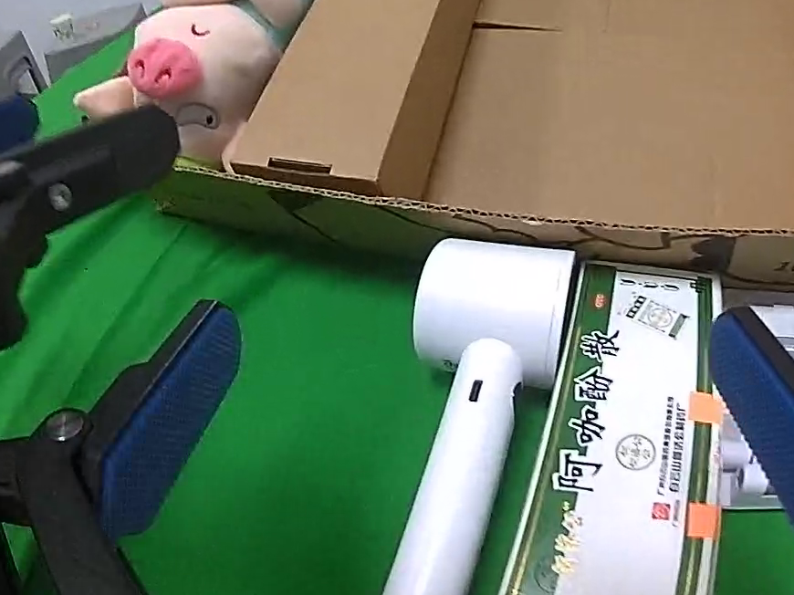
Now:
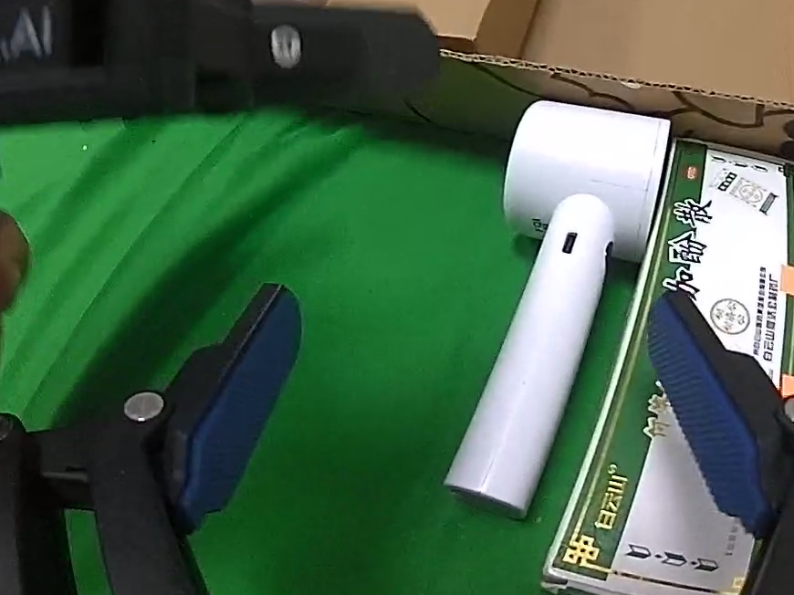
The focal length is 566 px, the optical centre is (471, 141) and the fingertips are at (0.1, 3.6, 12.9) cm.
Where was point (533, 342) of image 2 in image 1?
[449, 482]
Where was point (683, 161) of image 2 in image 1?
[591, 289]
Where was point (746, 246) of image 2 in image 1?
[654, 376]
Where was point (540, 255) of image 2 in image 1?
[450, 401]
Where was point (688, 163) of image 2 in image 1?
[596, 290]
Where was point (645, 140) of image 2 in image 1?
[549, 276]
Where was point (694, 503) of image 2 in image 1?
out of view
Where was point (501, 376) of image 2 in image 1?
[421, 511]
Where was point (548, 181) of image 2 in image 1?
[456, 323]
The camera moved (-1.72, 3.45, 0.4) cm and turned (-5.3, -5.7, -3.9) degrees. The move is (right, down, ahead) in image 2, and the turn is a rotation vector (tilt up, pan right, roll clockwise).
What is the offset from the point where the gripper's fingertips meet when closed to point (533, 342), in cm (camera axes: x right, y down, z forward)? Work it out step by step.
Same point in image 1: (449, 482)
Lens distortion: too large to triangulate
Depth by eye: about 15.7 cm
Right of the camera: about 1.8 cm
Down from the camera: about 5.9 cm
From the fingertips = (right, down, depth) - fingertips = (1.8, 5.9, 15.7) - (0.1, 3.6, 12.9) = (1.7, 2.3, 2.8) cm
Would closing now pinch that exact spot? no
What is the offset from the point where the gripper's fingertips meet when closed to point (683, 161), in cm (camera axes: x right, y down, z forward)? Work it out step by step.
Same point in image 1: (591, 289)
Lens distortion: small
With the camera's turn undone = (591, 289) rotated by (5.3, 5.7, 3.9) degrees = (639, 247)
Shift in y = 247 - 161 = 86 px
Pixels from centre = 247 - 141 = 106 px
Depth = (focal length * move down - pixels from centre * move ahead) / shift = (566 * 3.45 - 106 * 0.4) / 86 = (1952.7 - 42.4) / 86 = 1910.3 / 86 = 22.2 cm
Right of the camera: about 8.7 cm
Down from the camera: about 0.9 cm
From the fingertips = (right, down, depth) - fingertips = (8.7, 0.9, 22.2) - (0.1, 3.6, 12.9) = (8.6, -2.7, 9.3) cm
Would closing now pinch that exact spot? no
